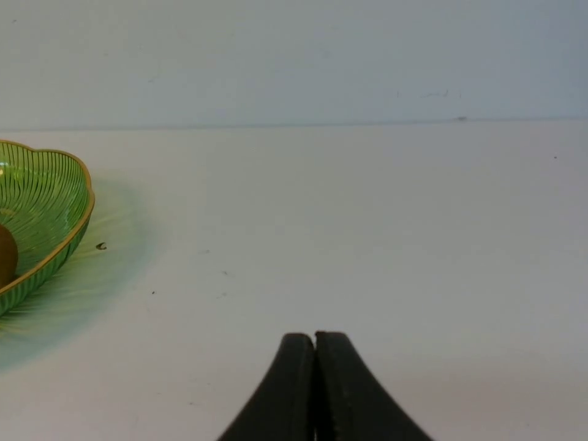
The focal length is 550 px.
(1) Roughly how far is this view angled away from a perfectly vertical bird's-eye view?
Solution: 57°
